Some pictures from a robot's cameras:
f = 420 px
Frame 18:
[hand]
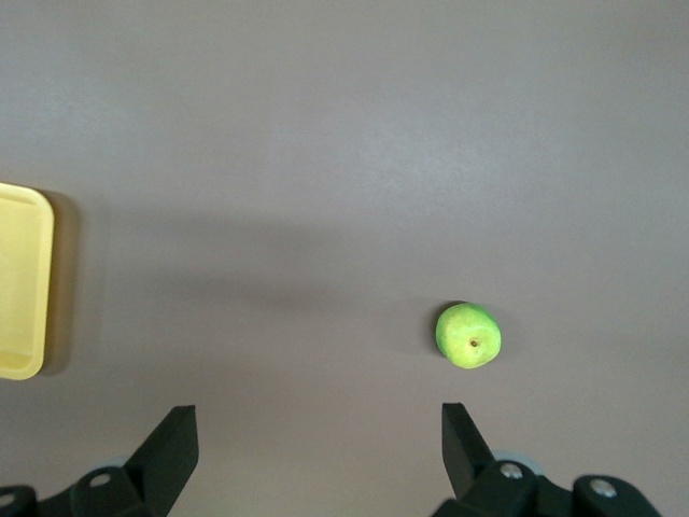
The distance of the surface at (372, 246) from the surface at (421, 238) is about 3 inches.
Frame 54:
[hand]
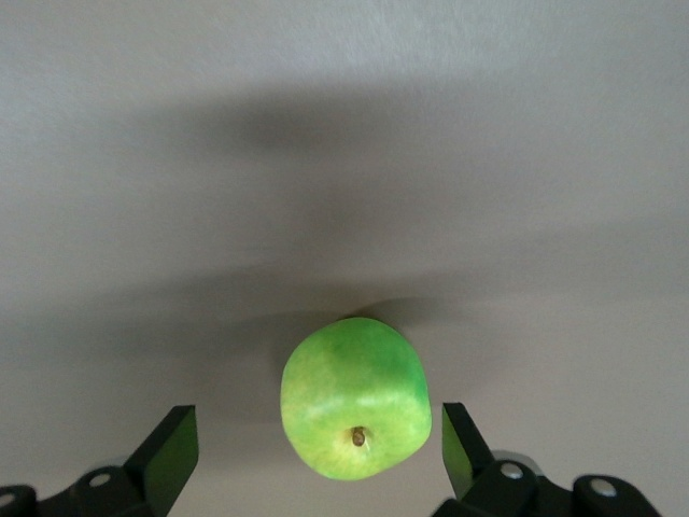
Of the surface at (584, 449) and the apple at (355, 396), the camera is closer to the apple at (355, 396).
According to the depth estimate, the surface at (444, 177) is 8 inches from the camera.
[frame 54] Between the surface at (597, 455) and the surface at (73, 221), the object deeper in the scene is the surface at (597, 455).
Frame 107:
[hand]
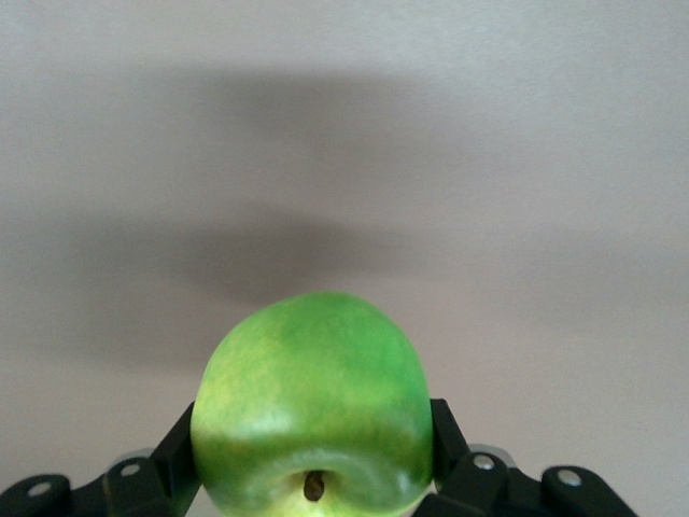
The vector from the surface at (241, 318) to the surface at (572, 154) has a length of 11 inches.
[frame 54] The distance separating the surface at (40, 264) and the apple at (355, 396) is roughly 8 inches.
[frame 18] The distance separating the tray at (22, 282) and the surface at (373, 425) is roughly 21 inches.
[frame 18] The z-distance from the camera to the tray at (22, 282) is 22 inches.
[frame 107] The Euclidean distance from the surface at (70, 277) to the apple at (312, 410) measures 12 inches.
